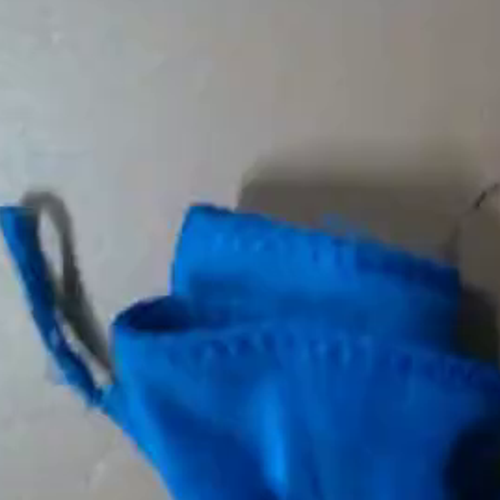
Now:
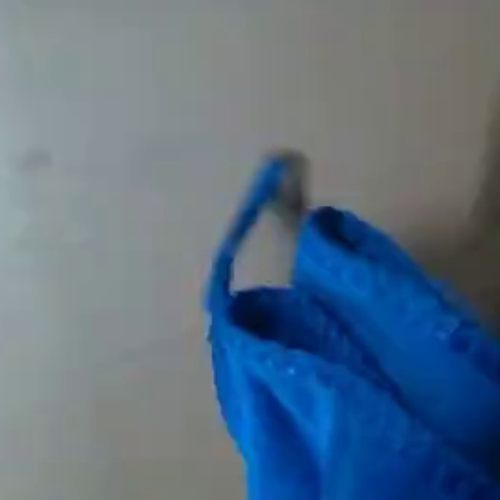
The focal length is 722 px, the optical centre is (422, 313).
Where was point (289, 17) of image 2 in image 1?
[200, 3]
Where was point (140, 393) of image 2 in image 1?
[39, 454]
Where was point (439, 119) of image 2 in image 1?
[382, 125]
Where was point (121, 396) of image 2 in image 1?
[17, 458]
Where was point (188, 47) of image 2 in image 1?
[81, 39]
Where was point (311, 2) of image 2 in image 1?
out of view
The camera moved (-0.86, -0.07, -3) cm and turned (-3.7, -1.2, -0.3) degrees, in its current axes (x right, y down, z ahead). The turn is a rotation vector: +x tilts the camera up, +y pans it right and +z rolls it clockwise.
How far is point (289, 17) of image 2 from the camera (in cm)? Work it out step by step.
Same point in image 1: (200, 3)
Lens distortion: small
Corrected for the turn = (200, 3) rotated by (3.7, 1.2, 0.3) degrees = (212, -53)
Shift in x = 212 - 289 = -77 px
Pixels from centre = 212 - 422 = -210 px
Depth = (focal length * move right - pixels from centre * move ahead) / shift = (722 * (-0.86) - (-210) * (-3)) / (-77) = (-620.92 - 630) / (-77) = -1250.92 / (-77) = 16.2 cm
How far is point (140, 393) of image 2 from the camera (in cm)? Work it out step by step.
Same point in image 1: (39, 454)
Lens distortion: small
Corrected for the turn = (39, 454) rotated by (3.7, 1.2, 0.3) degrees = (61, 403)
Shift in x = 61 - 140 = -79 px
Pixels from centre = 61 - 422 = -361 px
Depth = (focal length * move right - pixels from centre * move ahead) / shift = (722 * (-0.86) - (-361) * (-3)) / (-79) = (-620.92 - 1083) / (-79) = -1703.92 / (-79) = 21.6 cm
